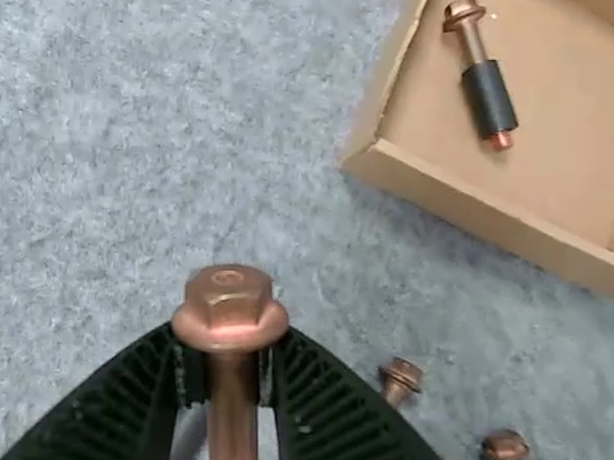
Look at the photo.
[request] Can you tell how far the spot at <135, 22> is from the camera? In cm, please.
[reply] It's 26.5 cm away.
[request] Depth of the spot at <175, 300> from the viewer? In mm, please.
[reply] The camera is 250 mm from the spot at <175, 300>.
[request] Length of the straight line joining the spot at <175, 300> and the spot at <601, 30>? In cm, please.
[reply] Best guess: 26.1 cm.
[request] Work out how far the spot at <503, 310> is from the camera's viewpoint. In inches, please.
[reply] 11.6 in.
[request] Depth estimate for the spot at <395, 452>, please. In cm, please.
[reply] I'd estimate 9.1 cm.
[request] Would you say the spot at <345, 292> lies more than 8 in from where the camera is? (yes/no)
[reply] yes
